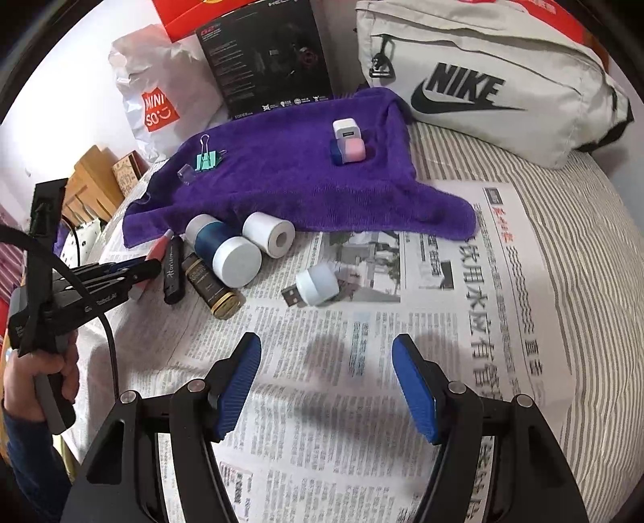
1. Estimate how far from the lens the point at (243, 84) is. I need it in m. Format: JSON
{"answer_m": 0.337}
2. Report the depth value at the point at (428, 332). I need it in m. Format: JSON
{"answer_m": 0.136}
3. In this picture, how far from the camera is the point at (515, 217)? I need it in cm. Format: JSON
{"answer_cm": 15.9}
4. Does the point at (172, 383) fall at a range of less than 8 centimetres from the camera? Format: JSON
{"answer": false}
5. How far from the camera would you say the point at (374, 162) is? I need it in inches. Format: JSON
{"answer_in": 9.0}
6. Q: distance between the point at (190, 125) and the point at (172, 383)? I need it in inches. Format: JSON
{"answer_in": 17.8}
